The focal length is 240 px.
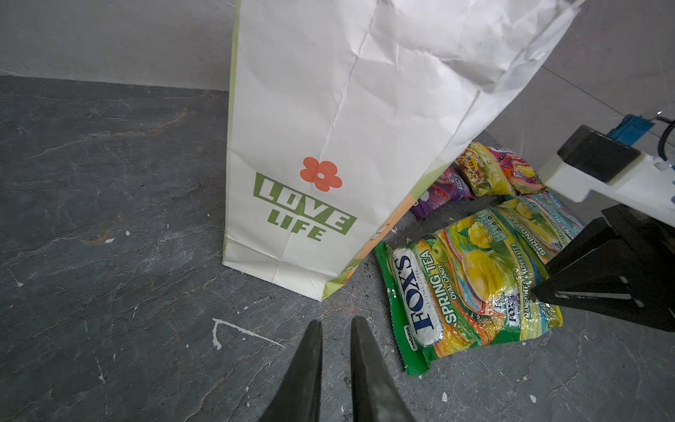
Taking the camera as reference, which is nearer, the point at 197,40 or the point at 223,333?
the point at 223,333

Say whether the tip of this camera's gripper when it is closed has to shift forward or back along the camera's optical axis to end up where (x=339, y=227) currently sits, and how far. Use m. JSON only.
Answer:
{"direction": "forward", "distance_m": 0.073}

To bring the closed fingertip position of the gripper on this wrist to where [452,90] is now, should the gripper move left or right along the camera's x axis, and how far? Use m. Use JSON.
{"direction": "right", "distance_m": 0.048}

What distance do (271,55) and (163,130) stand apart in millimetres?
318

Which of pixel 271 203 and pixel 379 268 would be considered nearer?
pixel 271 203

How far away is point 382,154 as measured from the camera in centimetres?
12.1

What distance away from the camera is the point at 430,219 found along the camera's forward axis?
0.39 m

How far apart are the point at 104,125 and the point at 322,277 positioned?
343mm

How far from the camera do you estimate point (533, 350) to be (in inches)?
11.54

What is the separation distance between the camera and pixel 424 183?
132mm

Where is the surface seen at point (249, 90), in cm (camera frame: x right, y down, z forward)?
(-4.3, -5.0, 11.5)

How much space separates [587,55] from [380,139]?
765mm

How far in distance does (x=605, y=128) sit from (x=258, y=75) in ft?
2.57

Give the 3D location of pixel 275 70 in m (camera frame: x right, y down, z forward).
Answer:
(-0.028, -0.054, 0.106)

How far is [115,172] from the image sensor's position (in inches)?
10.77

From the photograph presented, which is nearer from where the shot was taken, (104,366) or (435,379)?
(104,366)

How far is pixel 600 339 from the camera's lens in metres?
0.34

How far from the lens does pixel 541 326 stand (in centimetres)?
22.8

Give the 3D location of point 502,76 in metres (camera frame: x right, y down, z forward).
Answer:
(0.063, -0.044, 0.090)

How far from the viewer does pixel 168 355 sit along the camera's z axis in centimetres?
19.1

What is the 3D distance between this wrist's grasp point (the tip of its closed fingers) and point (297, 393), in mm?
35

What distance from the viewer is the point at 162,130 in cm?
33.2

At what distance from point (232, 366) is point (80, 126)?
13.24 inches

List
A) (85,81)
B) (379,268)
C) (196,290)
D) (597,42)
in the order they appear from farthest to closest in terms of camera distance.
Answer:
(597,42)
(85,81)
(379,268)
(196,290)

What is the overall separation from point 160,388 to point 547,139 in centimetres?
87.6

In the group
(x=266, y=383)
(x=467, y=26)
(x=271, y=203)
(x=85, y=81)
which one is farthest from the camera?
(x=85, y=81)

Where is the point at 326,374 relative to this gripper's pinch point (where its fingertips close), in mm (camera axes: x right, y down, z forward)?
(-9, 98, 121)
